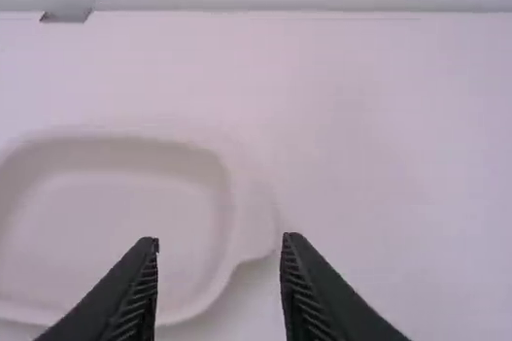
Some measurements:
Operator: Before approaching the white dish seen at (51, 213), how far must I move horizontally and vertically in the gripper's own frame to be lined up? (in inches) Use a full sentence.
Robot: In the gripper's frame, pointing the fingers straight at the white dish seen at (51, 213) calls for a shift of 5.3 inches to the left and 4.9 inches down.
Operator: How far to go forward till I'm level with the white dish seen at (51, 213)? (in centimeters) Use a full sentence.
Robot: Depth-wise, along the approach, the white dish seen at (51, 213) lies in front of the fingers by 16.3 centimeters.
